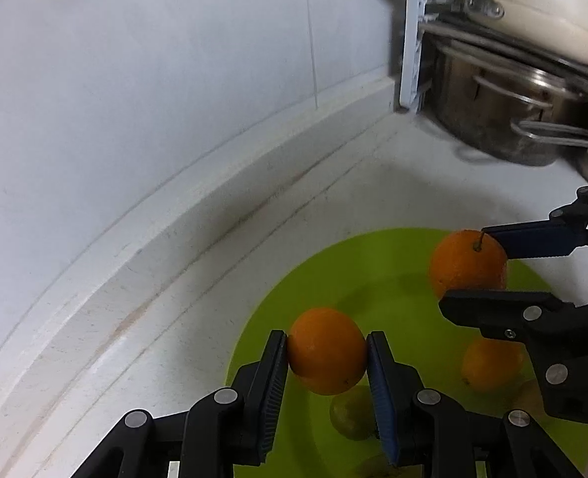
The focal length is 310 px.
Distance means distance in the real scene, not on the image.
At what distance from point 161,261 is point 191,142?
85 millimetres

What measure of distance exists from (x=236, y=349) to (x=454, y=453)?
0.416 ft

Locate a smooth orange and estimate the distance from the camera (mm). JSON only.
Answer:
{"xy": [328, 357], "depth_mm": 101}

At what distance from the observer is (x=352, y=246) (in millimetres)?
193

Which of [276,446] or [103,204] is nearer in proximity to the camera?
[276,446]

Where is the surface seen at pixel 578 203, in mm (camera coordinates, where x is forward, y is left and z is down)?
(97, -134, -21)

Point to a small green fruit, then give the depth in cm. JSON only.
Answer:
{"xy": [353, 412], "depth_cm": 12.0}

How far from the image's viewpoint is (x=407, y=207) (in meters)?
0.238

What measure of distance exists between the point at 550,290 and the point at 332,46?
0.878 ft

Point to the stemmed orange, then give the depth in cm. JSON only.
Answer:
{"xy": [468, 265], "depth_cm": 11.5}

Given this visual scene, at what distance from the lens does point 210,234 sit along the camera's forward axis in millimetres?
229

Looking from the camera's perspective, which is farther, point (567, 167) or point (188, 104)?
point (567, 167)

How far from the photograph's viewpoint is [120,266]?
7.06 inches

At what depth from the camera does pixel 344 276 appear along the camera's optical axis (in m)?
0.184

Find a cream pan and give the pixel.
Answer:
[549,18]

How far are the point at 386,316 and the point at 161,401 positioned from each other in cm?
15.1

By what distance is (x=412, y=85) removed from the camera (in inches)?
11.92

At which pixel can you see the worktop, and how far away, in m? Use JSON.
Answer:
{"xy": [430, 188], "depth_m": 0.250}

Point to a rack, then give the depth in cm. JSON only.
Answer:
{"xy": [412, 53], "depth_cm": 26.9}

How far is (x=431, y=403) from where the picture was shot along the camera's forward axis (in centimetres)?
6.7

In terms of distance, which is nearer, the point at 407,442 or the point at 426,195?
the point at 407,442

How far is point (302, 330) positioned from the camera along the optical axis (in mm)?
108

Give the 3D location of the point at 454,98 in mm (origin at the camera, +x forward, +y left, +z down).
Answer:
(268, -166, -153)
